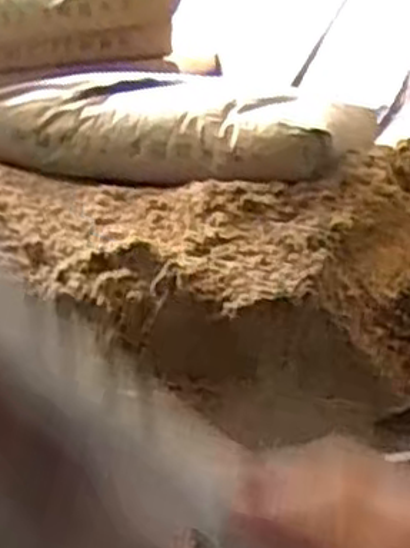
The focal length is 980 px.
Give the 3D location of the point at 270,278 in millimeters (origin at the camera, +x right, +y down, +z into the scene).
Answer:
(86, 5, 1294)

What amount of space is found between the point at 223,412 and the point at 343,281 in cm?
25.3

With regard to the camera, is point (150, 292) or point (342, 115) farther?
point (342, 115)

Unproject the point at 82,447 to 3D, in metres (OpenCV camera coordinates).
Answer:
(-0.041, 0.058, 0.329)

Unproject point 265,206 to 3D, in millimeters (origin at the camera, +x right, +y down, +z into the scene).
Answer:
(92, -103, 1502)

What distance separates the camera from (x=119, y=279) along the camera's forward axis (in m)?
1.333

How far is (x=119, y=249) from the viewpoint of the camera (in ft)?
4.447

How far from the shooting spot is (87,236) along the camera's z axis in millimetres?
1465

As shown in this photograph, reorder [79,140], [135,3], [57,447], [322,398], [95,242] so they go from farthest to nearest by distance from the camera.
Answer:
[135,3] > [79,140] > [95,242] > [322,398] > [57,447]

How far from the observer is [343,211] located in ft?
4.802

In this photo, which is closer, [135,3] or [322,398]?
[322,398]

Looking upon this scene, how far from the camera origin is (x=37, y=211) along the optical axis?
5.059 ft

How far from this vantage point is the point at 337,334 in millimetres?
1272

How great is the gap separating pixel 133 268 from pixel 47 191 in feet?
1.131

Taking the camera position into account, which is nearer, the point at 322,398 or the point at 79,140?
the point at 322,398

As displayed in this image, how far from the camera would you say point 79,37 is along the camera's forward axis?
82.74 inches

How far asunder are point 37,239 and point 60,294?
139mm

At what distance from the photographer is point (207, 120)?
1618 mm

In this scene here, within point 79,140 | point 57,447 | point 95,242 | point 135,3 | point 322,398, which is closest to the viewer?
point 57,447

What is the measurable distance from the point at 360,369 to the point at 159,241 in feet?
1.122

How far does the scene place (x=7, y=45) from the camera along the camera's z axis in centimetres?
207.1

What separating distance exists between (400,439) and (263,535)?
907 millimetres

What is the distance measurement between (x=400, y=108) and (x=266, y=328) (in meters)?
1.567
